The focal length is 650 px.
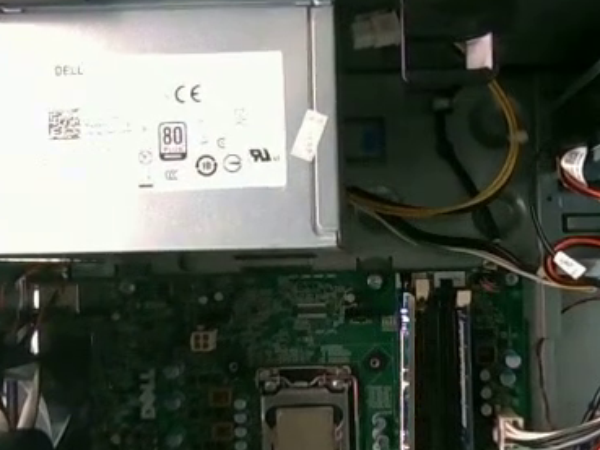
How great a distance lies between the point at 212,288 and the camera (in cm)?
34.9

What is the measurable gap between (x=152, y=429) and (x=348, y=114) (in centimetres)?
20.0

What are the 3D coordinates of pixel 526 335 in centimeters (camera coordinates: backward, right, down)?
(-33.8, 12.3, 6.0)

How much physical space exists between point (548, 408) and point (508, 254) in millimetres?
89

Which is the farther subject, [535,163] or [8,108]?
[535,163]

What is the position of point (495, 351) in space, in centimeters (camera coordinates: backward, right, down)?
(-32.5, 10.2, 6.6)

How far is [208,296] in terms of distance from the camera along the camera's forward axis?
0.35 metres

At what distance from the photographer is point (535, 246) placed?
0.34 metres

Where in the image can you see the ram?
(405, 389)

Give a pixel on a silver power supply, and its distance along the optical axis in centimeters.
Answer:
(130,130), 21.1 centimeters

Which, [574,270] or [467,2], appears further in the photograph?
[574,270]

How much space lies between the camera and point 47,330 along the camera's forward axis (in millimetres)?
307

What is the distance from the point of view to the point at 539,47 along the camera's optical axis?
292 millimetres

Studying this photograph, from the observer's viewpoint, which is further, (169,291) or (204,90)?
(169,291)

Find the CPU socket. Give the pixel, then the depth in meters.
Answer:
[304,444], 0.332 meters

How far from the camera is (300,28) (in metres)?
0.21

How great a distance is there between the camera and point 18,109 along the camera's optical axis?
21.4 cm

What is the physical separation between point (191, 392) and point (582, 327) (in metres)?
0.22

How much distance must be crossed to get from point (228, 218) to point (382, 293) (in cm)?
15.4

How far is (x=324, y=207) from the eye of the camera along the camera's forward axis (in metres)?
0.20
